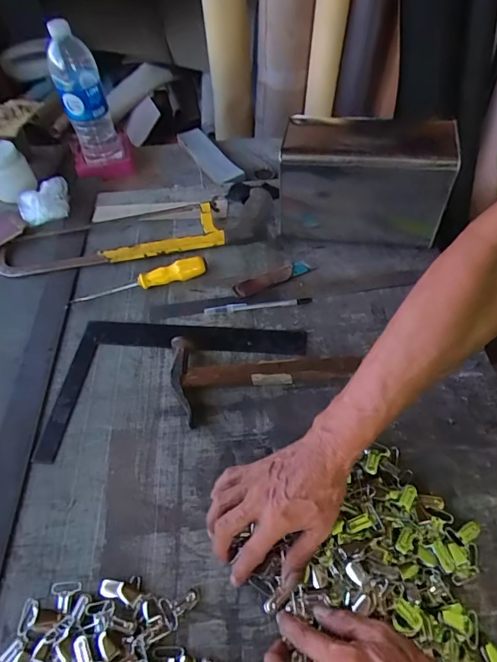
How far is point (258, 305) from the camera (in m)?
0.618
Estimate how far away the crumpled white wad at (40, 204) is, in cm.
74.9
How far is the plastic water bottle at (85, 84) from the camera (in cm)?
77.2
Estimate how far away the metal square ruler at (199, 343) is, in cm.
55.1
